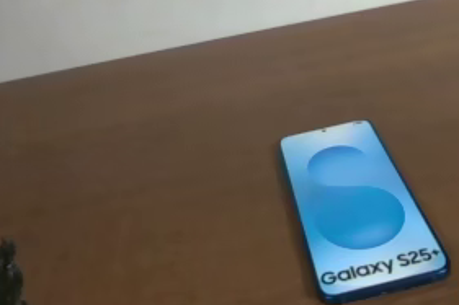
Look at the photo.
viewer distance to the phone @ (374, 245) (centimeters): 31
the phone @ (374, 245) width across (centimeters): 7
